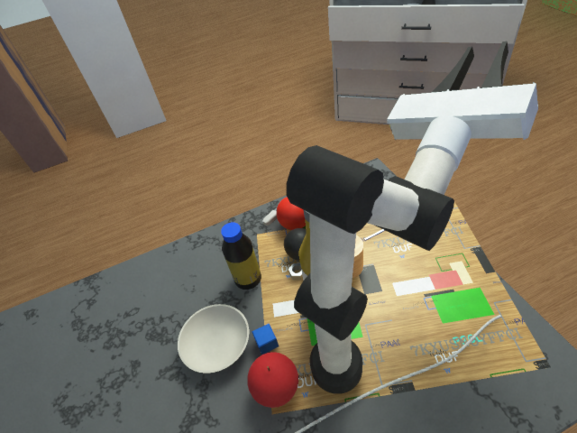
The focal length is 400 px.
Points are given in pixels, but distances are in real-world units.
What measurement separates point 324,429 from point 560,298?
1151 millimetres

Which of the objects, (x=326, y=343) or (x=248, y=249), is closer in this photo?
(x=326, y=343)

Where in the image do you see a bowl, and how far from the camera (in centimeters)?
(213,338), 62.5 centimeters

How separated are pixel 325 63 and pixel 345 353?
239.2 cm

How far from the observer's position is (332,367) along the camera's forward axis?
51.8 centimetres

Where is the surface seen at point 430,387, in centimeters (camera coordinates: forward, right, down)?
(54.0, 19.3, 23.2)

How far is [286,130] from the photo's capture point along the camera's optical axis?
2.132 m

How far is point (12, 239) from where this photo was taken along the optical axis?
182.5 centimetres

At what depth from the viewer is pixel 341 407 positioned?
0.533 m

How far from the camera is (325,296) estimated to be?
39.8cm

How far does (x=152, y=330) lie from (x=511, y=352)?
1.789 ft

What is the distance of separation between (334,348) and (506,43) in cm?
42.4

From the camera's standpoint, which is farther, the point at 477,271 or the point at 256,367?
the point at 477,271

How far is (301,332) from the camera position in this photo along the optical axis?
618 millimetres

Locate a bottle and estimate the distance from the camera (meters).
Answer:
[240, 257], 0.618 meters

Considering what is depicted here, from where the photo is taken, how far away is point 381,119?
2.028m

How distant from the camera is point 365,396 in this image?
1.772 feet

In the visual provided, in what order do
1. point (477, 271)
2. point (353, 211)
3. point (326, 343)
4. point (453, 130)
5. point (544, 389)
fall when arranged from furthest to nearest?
point (477, 271)
point (544, 389)
point (326, 343)
point (453, 130)
point (353, 211)

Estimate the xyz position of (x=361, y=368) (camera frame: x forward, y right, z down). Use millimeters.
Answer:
(537, 98, 206)

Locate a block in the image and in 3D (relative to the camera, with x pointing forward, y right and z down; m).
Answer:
(265,339), at (0.586, -0.034, 0.182)
